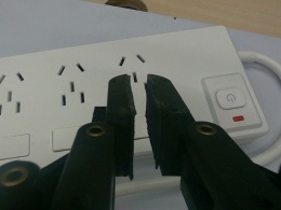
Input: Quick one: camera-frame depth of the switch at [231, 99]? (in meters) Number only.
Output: 0.150
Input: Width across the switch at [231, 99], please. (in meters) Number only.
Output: 0.012
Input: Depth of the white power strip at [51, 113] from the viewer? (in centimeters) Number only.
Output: 15.5
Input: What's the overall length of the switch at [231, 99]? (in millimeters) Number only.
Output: 17
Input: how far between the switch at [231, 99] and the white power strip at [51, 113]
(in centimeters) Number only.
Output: 11.7
